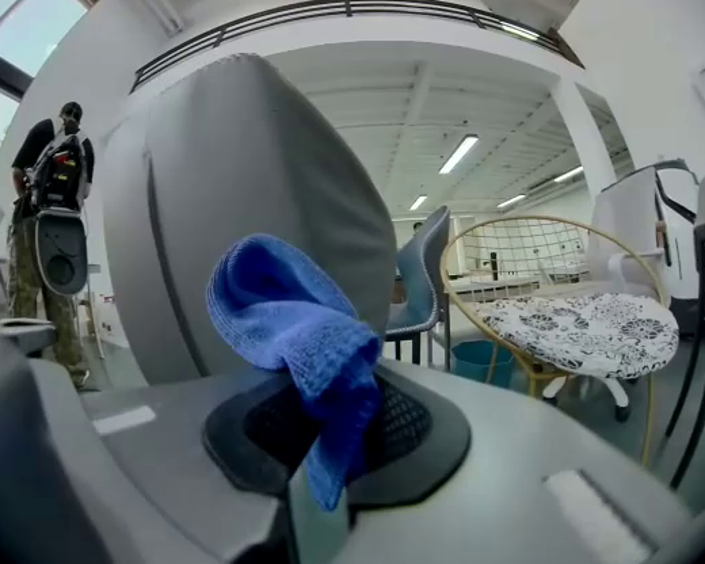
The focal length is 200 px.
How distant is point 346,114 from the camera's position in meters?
2.155

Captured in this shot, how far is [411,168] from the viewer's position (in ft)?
12.441

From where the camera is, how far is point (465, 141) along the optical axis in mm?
2317

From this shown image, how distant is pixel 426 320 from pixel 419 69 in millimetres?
2448

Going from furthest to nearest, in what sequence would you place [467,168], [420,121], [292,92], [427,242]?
[467,168]
[420,121]
[427,242]
[292,92]

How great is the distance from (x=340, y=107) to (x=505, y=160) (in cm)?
356.0

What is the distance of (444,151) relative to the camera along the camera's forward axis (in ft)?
10.167

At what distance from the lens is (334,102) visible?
1.922 m

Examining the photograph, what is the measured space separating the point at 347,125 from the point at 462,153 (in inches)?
73.31

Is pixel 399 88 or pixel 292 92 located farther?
pixel 399 88

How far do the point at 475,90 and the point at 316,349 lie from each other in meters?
3.170

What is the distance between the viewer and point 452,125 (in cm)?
237.3

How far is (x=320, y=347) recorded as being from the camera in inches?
3.10

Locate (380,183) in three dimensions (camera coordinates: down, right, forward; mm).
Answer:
(-2347, 688, 4544)

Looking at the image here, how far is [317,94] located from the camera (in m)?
1.759

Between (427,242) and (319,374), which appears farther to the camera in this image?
(427,242)

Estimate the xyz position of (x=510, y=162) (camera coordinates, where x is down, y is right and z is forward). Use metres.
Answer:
(-2.402, 3.371, 3.258)

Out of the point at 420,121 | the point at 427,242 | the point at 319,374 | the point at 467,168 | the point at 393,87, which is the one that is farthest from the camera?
the point at 467,168

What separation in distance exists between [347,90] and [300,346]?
2742 mm

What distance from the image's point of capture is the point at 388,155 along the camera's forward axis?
325.4cm

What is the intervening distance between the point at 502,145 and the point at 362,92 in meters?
2.799

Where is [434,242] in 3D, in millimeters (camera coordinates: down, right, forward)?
(-116, 247, 584)

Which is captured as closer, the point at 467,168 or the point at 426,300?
the point at 426,300
